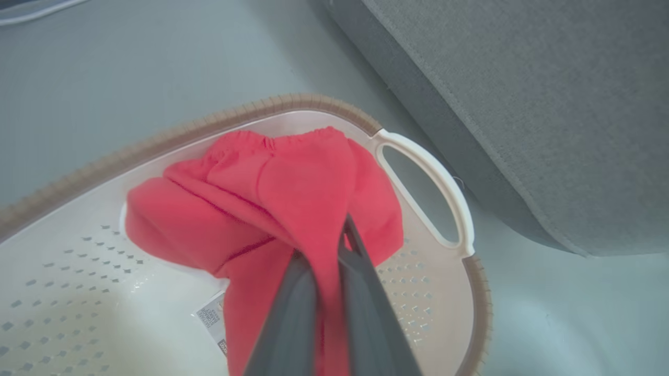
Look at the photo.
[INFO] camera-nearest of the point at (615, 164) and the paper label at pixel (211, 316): The point at (615, 164)
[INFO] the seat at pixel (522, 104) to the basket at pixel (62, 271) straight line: 40.2 centimetres
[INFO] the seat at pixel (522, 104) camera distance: 21.2 centimetres
